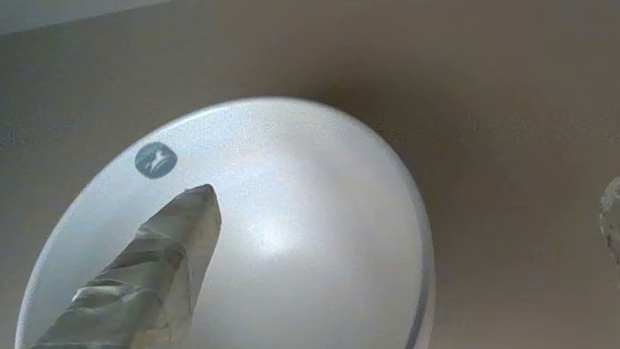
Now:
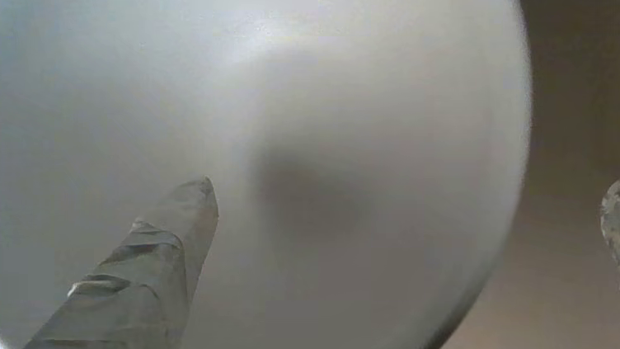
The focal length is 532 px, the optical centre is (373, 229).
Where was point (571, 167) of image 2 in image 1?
[510, 313]
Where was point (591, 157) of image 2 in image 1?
[523, 302]
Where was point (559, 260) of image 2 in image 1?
out of view
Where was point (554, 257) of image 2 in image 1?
out of view
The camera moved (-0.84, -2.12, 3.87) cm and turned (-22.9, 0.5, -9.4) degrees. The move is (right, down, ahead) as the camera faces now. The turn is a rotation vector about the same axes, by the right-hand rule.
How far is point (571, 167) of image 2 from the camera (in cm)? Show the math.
In image 1: (510, 313)
Lens distortion: small
Without the rotation = (510, 313) rotated by (22.9, -0.5, 9.4) degrees = (508, 120)
Shift in x = 508 - 571 = -63 px
Pixels from centre = 508 - 373 = 135 px
Depth = (focal length * move right - pixels from centre * move ahead) / shift = (532 * (-0.84) - 135 * 3.87) / (-63) = (-446.88 - 522.45) / (-63) = -969.33 / (-63) = 15.4 cm
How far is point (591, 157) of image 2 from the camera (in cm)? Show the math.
In image 1: (523, 302)
Lens distortion: small
Without the rotation = (523, 302) rotated by (22.9, -0.5, 9.4) degrees = (524, 111)
Shift in x = 524 - 591 = -67 px
Pixels from centre = 524 - 373 = 151 px
Depth = (focal length * move right - pixels from centre * move ahead) / shift = (532 * (-0.84) - 151 * 3.87) / (-67) = (-446.88 - 584.37) / (-67) = -1031.25 / (-67) = 15.4 cm
